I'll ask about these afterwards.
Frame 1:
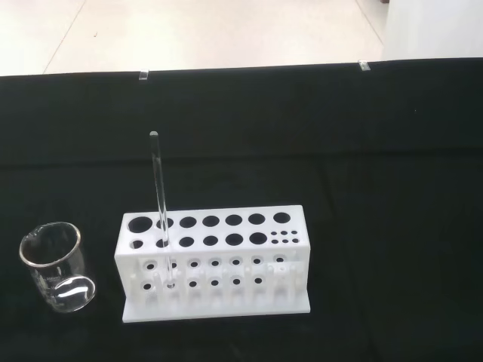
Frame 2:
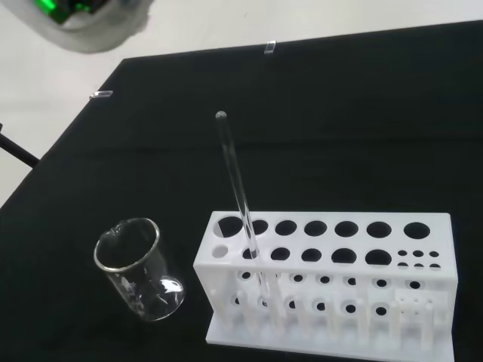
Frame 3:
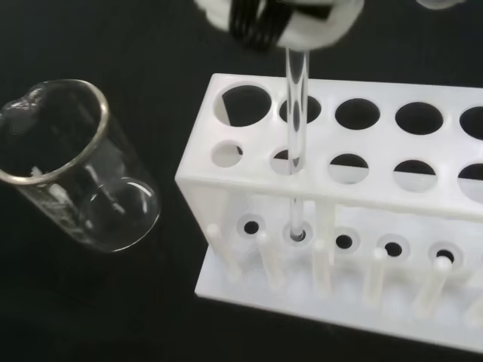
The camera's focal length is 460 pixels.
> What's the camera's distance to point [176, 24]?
0.42 m.
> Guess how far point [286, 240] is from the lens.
0.29 m.
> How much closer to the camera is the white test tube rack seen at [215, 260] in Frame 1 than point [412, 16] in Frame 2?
1.85 m.
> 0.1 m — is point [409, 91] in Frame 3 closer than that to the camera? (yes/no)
No.
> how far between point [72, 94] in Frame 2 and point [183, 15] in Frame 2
1.02 m.
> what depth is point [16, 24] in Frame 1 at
3.04 m.
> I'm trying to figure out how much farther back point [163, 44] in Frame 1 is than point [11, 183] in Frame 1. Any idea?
2.05 m.
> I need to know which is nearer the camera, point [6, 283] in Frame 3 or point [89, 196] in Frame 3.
Point [89, 196] in Frame 3.
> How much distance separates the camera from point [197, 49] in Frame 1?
2.77 m.
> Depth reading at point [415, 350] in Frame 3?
0.25 m.
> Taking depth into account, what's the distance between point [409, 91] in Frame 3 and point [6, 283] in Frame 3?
0.27 m.
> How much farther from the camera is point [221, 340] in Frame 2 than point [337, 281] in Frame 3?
0.20 m.
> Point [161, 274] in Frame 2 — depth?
0.48 m.
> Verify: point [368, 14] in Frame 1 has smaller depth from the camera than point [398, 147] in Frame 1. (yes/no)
No.
